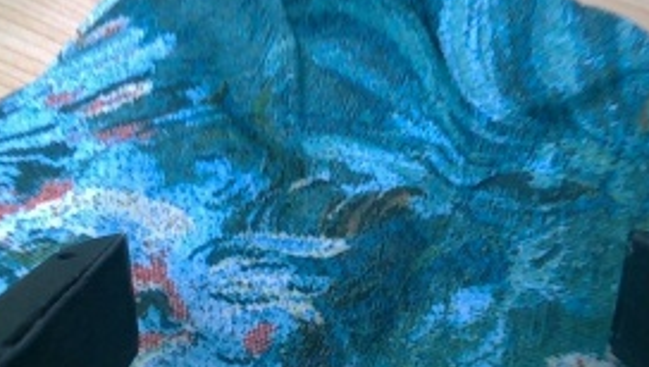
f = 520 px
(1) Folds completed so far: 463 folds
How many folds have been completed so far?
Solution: So far, 463 folds have been completed.
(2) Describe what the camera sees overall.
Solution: A cloth with a swirling, painterly pattern in blue and teal, with white and reddish patches, fills most of the view. It lies on a light wood-look surface that shows at the upper corners. Black gripper fingers show at the left and right edges.
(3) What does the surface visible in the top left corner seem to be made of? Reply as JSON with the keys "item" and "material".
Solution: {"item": "surface in the top left corner", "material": "wood or wood-look material"}
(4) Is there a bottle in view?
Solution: No, there is no bottle in view.
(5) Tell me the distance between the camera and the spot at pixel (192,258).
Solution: The spot at pixel (192,258) has a depth from the camera of 106 mm.
